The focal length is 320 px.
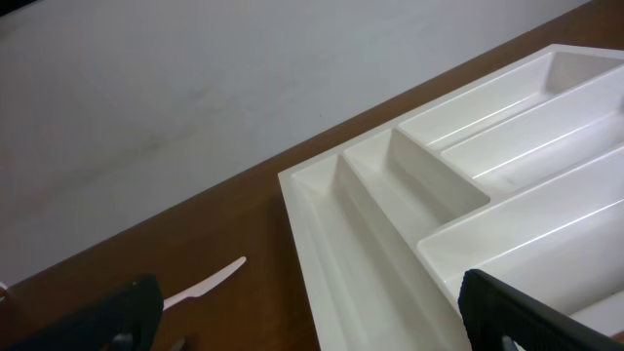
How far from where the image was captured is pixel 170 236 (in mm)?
527

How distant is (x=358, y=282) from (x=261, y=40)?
435 millimetres

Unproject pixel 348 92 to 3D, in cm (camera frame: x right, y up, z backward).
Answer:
(6.9, 16.5, -61.8)

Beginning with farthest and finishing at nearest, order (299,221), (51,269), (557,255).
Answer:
(51,269) → (299,221) → (557,255)

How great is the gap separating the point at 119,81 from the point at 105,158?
5.55 inches

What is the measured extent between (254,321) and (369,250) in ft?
0.450

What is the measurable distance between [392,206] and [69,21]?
549 mm

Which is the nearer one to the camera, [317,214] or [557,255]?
[557,255]

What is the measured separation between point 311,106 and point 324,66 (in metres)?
0.077

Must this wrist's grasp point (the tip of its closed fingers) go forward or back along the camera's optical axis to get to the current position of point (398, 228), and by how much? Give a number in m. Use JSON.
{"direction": "forward", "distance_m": 0.184}

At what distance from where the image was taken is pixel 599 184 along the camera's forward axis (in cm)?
26.9

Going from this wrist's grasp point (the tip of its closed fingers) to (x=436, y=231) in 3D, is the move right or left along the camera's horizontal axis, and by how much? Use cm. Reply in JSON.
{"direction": "right", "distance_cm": 10.3}

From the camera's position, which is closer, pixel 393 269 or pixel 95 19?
pixel 393 269

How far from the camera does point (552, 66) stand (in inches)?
16.97

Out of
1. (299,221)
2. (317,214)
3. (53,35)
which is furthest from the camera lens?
(53,35)

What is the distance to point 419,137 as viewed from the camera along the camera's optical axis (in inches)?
17.34

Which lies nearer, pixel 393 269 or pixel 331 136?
pixel 393 269

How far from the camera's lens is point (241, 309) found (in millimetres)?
336

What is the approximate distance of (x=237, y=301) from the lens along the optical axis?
348 mm

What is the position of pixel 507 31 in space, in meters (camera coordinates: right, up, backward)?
(0.399, 0.297, -0.642)

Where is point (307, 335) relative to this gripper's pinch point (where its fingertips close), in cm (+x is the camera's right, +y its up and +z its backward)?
(-0.4, -10.9, -18.6)

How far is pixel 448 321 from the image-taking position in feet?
0.737

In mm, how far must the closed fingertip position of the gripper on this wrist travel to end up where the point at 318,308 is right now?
164

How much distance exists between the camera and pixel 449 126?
44.1 cm

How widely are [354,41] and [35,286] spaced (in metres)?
0.735

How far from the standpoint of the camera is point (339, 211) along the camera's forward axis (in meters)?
0.411

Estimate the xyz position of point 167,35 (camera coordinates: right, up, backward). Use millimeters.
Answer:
(-238, 230, -512)
